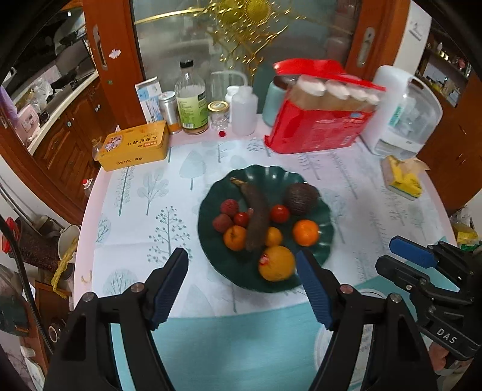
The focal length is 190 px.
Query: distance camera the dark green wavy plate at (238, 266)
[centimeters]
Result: Roughly 28.4cm.
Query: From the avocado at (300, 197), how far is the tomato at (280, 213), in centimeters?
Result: 4.5cm
